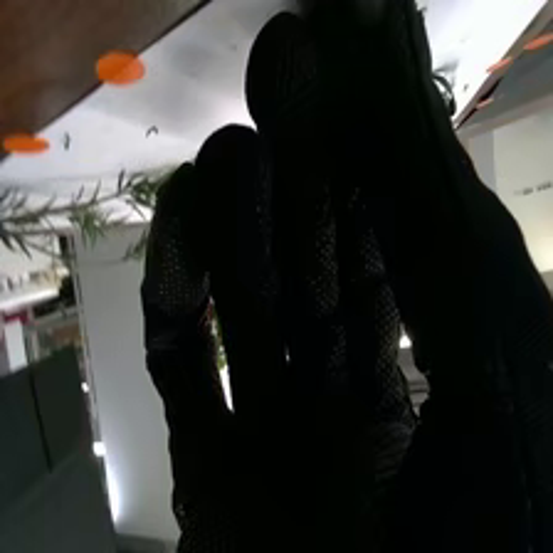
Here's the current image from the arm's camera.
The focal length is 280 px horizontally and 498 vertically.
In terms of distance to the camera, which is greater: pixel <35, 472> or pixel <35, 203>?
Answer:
Pixel <35, 472>.
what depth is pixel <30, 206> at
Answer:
15 centimetres.
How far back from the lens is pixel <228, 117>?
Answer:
14 centimetres.
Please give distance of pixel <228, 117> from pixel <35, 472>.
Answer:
72 centimetres.
